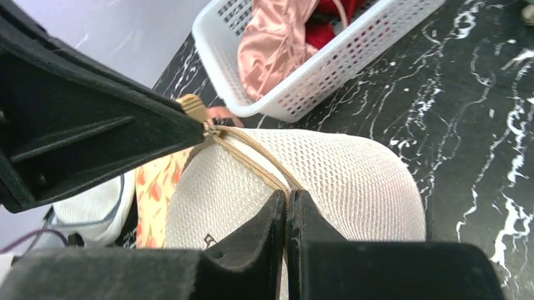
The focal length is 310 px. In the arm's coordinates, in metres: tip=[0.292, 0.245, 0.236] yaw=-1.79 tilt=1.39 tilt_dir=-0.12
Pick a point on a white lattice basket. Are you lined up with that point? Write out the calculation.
White lattice basket: pixel (401, 3)
Spot straight below the gripper: (394, 263)
Error right in the image ≈ 0.066 m
Error up in the image ≈ 0.269 m
Image right, in the arm's axes = (cos(yaw), sin(yaw)) = (cos(-1.79), sin(-1.79)) = (-0.217, -0.976)
Image up, in the arm's axes = (-sin(yaw), cos(yaw)) = (0.976, -0.217)
Move = error right × image right + error up × image up = 0.066 × (-0.217, -0.976) + 0.269 × (0.976, -0.217) = (0.248, -0.123) m
Goal = tip + move = (0.292, 0.245) + (0.248, -0.123) = (0.540, 0.122) m
Length of the move = √(0.248² + (-0.123)²) = 0.277 m
Lined up (within 0.02 m)? 0.277 ≥ 0.02, so no
